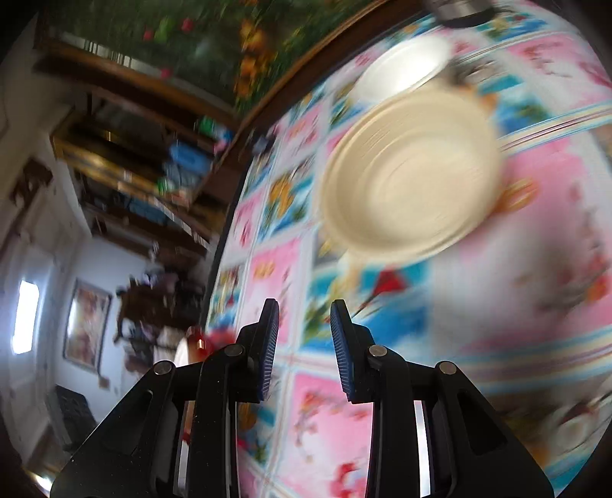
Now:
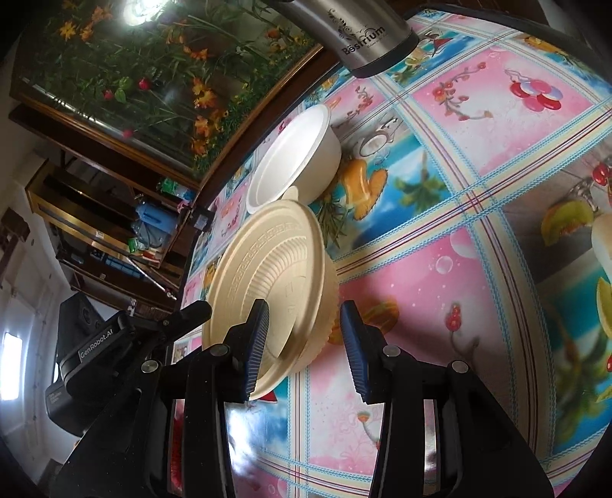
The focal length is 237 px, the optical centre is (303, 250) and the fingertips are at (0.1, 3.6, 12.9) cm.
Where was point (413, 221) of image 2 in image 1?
[530, 127]
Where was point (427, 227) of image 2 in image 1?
[543, 132]
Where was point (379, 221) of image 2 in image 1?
[502, 125]
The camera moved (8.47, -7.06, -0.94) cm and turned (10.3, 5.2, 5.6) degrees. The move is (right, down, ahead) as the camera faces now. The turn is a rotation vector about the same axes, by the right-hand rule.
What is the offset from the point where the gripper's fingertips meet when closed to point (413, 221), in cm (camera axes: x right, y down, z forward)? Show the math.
Match in image 1: (530, 127)
Lens distortion: too large to triangulate
Depth by eye: about 13.2 cm
Right of the camera: about 6.7 cm
Down from the camera: about -1.8 cm
From the fingertips = (right, down, depth) - fingertips = (6.7, -1.8, 13.2) - (0.1, 3.6, 12.9) = (6.6, -5.4, 0.3) cm
If I closed now, would that point be between the fingertips? no
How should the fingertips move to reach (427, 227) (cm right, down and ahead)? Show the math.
Match in image 1: (543, 132)
Lens distortion: too large to triangulate
Depth by eye: about 12.3 cm
Right of the camera: about 7.2 cm
Down from the camera: about -1.3 cm
From the fingertips = (right, down, depth) - fingertips = (7.2, -1.3, 12.3) - (0.1, 3.6, 12.9) = (7.1, -4.9, -0.6) cm
If I closed now, would that point be between the fingertips? no
